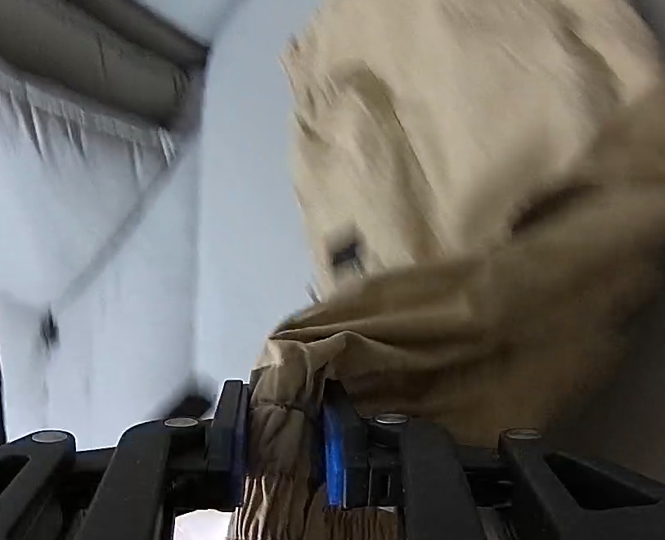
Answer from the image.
depth excess of point (68, 420) over point (178, 243) (inches) = 14.1
lens-to-point (21, 96) distance (inches) = 27.7
point (119, 474) z distance from camera (inches) = 3.0
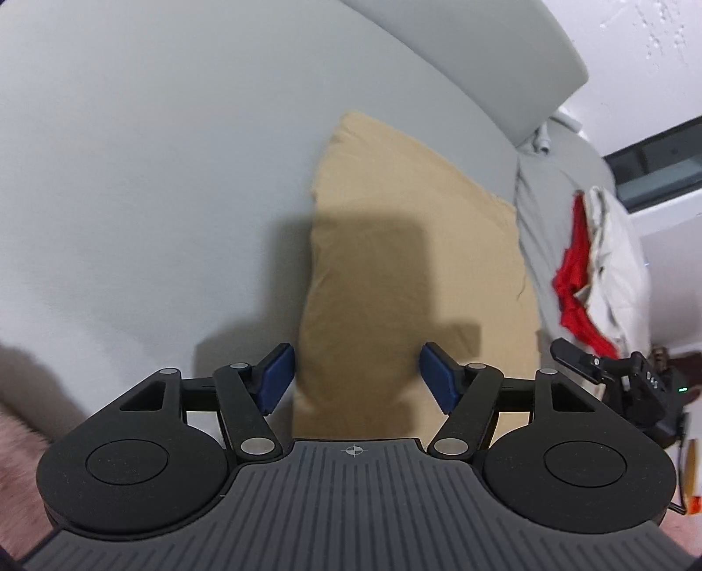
depth excess of point (219, 120) over point (336, 448) (inches) = 6.1
lens-to-point (127, 258) distance (inches) = 6.1
point (188, 252) z distance from camera (inches) = 7.1
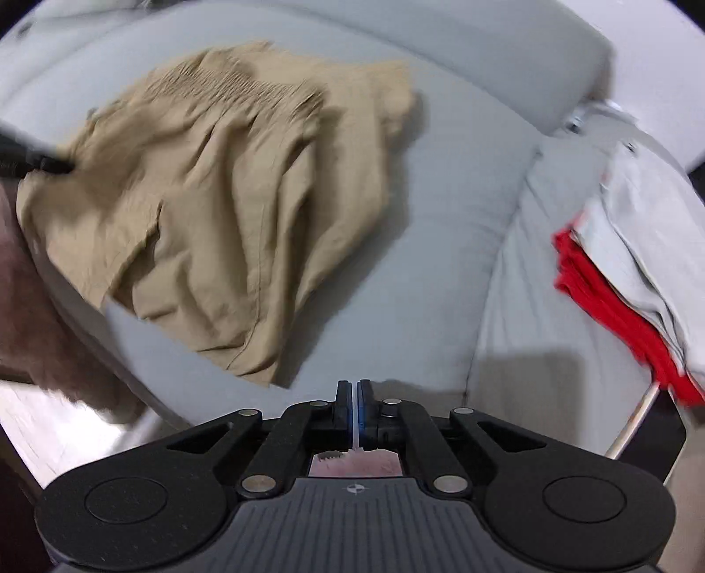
depth excess of point (515, 113) over point (487, 133) (inches) = 2.4
lens-to-point (149, 492) distance (inches) = 1.8
point (389, 374) z distance from camera (inches) = 7.9
